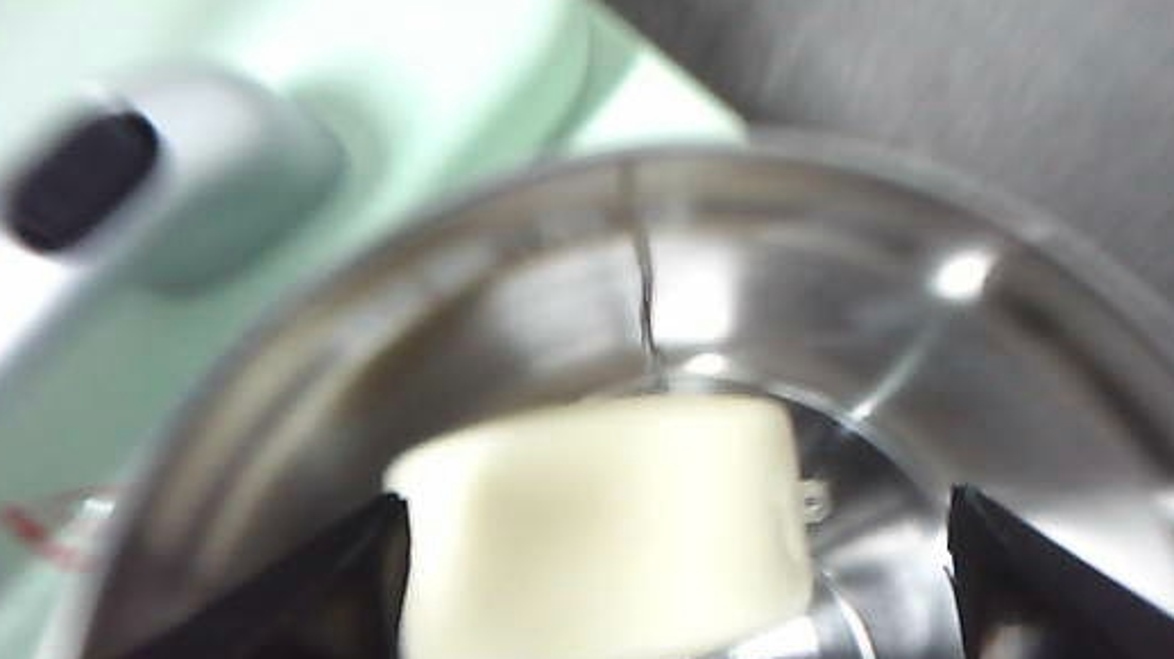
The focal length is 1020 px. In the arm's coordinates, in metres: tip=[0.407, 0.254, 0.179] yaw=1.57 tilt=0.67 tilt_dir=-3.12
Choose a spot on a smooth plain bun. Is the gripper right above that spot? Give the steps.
Smooth plain bun: pixel (603, 537)
Where the gripper would land: (685, 529)
Gap right in the picture ≈ -0.010 m
Gap up in the picture ≈ -0.002 m
Picture right, in the arm's axes = (cos(yaw), sin(yaw)) = (cos(1.57), sin(1.57)) = (0.001, 1.000)
Picture up, in the arm's axes = (-sin(yaw), cos(yaw)) = (-1.000, 0.001)
Move = gap right * picture right + gap up * picture up = -0.010 * (0.001, 1.000) + (-0.002) * (-1.000, 0.001) = (0.002, -0.010) m
Target = tip + move = (0.407, 0.254) + (0.002, -0.010) = (0.409, 0.244) m
Length of the move = sqrt(0.002^2 + (-0.010)^2) = 0.010 m
Lined up (within 0.02 m)? 0.010 < 0.02, so yes
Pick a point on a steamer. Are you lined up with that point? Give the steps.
Steamer: pixel (1116, 372)
Where the gripper would land: (685, 529)
Gap right in the picture ≈ 0.053 m
Gap up in the picture ≈ 0.019 m
Picture right, in the arm's axes = (cos(yaw), sin(yaw)) = (cos(1.57), sin(1.57)) = (0.001, 1.000)
Picture up, in the arm's axes = (-sin(yaw), cos(yaw)) = (-1.000, 0.001)
Move = gap right * picture right + gap up * picture up = 0.053 * (0.001, 1.000) + 0.019 * (-1.000, 0.001) = (-0.019, 0.053) m
Target = tip + move = (0.407, 0.254) + (-0.019, 0.053) = (0.388, 0.307) m
Length of the move = sqrt((-0.019)^2 + 0.053^2) = 0.056 m
Lined up (within 0.02 m)? 0.056 >= 0.02, so no
